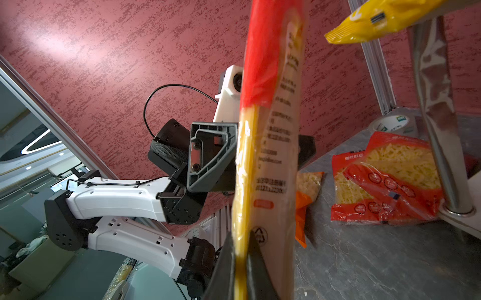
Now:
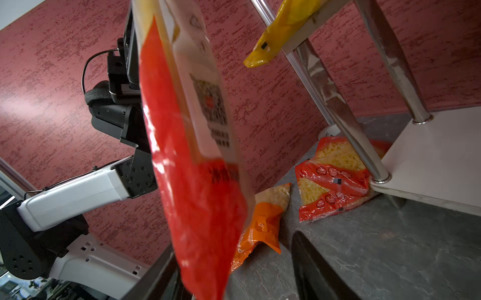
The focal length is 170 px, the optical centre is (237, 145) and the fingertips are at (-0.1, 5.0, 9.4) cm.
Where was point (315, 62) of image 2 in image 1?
[436, 48]
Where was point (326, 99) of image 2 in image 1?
[429, 104]
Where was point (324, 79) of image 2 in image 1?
[438, 76]
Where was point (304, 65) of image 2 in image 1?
[418, 50]
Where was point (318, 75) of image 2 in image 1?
[433, 68]
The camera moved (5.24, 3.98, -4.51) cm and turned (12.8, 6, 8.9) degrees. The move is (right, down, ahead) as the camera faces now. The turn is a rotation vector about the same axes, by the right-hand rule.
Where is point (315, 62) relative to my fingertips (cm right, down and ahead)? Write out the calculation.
Same point in image 1: (436, 48)
Lens distortion: small
Without the rotation = (436, 48) rotated by (-12.8, -6, -8.9) degrees = (371, 78)
Parallax in x = 371 - 315 = 56 px
Pixels from centre = 371 - 237 = 134 px
Depth = (focal length * move right - pixels from centre * move ahead) / parallax = (170 * 5.24 - 134 * (-4.51)) / 56 = (890.8 - (-604.34)) / 56 = 1495.14 / 56 = 26.7 cm
Right of the camera ~ 12.3 cm
Down from the camera ~ -12.4 cm
Offset = (right, down, depth) - fingertips = (12.3, -12.4, 26.7) - (-0.1, 5.0, 9.4) = (12.4, -17.4, 17.3) cm
If I closed now, would that point be between the fingertips? no
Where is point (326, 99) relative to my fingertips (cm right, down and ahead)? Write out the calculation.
Same point in image 1: (429, 104)
Lens distortion: small
Without the rotation = (429, 104) rotated by (-12.8, -6, -8.9) degrees = (382, 121)
Parallax in x = 382 - 326 = 56 px
Pixels from centre = 382 - 237 = 145 px
Depth = (focal length * move right - pixels from centre * move ahead) / parallax = (170 * 5.24 - 145 * (-4.51)) / 56 = (890.8 - (-653.95)) / 56 = 1544.75 / 56 = 27.6 cm
Right of the camera ~ 14.5 cm
Down from the camera ~ -7.0 cm
Offset = (right, down, depth) - fingertips = (14.5, -7.0, 27.6) - (-0.1, 5.0, 9.4) = (14.6, -12.0, 18.2) cm
If I closed now, would that point be between the fingertips? no
